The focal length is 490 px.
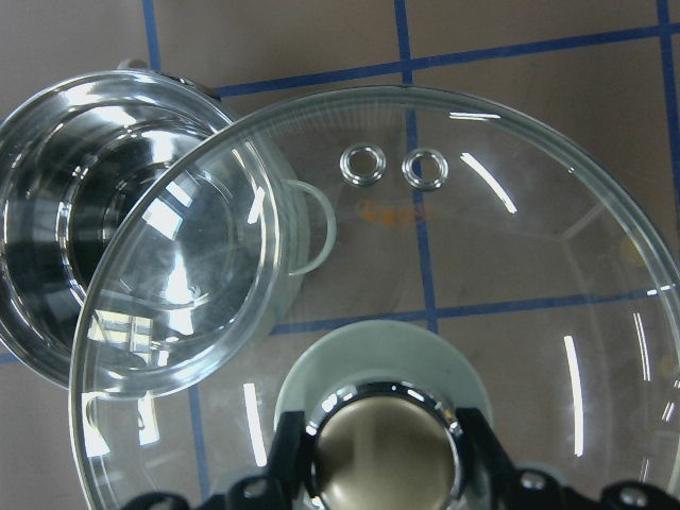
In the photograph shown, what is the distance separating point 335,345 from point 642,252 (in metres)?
0.137

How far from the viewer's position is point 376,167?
0.232m

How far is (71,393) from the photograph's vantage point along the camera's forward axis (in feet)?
0.656

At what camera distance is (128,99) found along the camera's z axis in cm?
36.0

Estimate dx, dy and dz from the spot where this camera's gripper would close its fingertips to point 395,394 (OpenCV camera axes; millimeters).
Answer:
(3, -19, -19)

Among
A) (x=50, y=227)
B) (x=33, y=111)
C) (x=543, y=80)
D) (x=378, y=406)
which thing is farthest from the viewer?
(x=543, y=80)

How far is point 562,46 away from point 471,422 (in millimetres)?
421

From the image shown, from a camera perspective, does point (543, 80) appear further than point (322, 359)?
Yes

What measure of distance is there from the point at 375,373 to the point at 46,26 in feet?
1.708

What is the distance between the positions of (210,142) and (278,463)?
0.130 m

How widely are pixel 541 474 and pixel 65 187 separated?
1.388 ft

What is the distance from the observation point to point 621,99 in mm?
449

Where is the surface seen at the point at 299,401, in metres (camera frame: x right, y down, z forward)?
(-0.016, 0.049, 0.162)

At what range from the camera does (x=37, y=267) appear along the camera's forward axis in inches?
15.57

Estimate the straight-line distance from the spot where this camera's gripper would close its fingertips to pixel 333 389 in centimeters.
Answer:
2.1

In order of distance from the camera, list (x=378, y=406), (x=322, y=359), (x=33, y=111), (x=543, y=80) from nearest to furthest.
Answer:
1. (x=378, y=406)
2. (x=322, y=359)
3. (x=33, y=111)
4. (x=543, y=80)

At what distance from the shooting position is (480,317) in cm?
48.7

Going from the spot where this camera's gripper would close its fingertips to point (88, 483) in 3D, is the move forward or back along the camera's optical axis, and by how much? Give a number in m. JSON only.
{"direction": "forward", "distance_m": 0.036}

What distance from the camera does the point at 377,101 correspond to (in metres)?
0.198

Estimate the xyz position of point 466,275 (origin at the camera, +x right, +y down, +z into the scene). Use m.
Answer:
(0.110, 0.022, 0.448)

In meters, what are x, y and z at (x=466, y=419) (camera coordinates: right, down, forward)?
(0.036, 0.050, 0.147)

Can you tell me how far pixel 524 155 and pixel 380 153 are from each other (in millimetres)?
62

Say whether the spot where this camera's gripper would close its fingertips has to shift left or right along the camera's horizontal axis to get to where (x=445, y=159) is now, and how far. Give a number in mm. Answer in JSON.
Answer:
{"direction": "right", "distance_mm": 34}

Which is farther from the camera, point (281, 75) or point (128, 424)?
point (281, 75)

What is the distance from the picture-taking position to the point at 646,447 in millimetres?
217

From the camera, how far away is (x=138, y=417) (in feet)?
0.714
